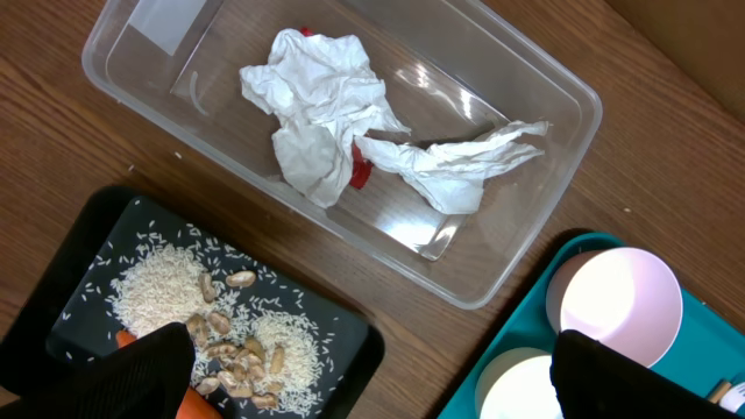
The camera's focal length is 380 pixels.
Q1. Is the black tray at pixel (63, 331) within a radius of 5.9 inches around the gripper fingertips? Answer yes or no.
A1. no

